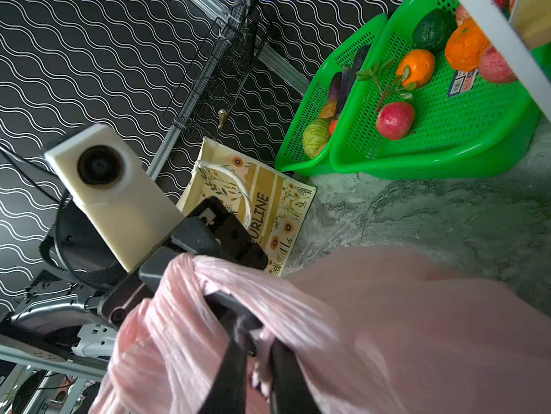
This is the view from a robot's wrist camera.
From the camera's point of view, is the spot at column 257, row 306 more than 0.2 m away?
No
